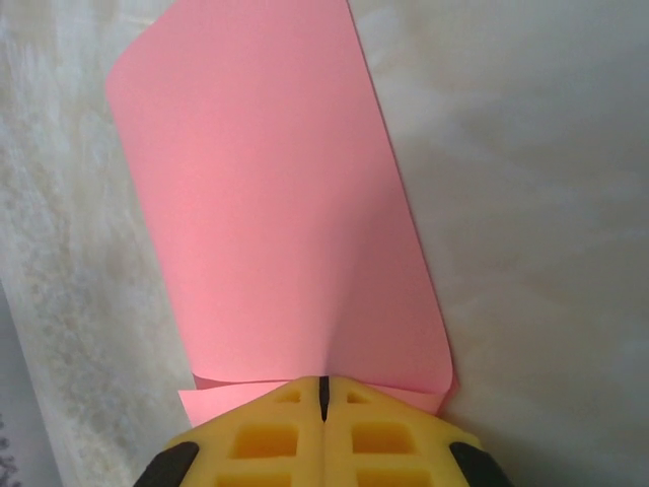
* **the spot at (7,271) observed depth:** 17 inches.
* **the spot at (226,125) observed depth:** 4 inches.
* **the spot at (362,433) observed depth:** 3 inches.
